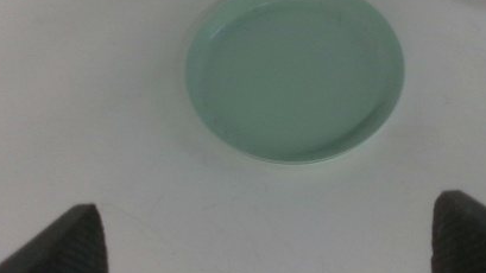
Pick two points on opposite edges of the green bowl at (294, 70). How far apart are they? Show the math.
Actual size ~ 18.8 cm
Edges: (185, 72), (403, 72)
Size in the image = 403 - 185 = 218 px
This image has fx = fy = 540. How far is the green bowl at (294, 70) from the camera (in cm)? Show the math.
Distance from the camera = focal length * actual size / size in the image = 540 * 18.8 / 218 = 46.6 cm
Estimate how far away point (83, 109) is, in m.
0.474
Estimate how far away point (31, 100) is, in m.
0.481
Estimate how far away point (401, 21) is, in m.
0.509
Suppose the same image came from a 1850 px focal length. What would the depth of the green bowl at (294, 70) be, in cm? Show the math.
Distance from the camera = focal length * actual size / size in the image = 1850 * 18.8 / 218 = 159.5 cm
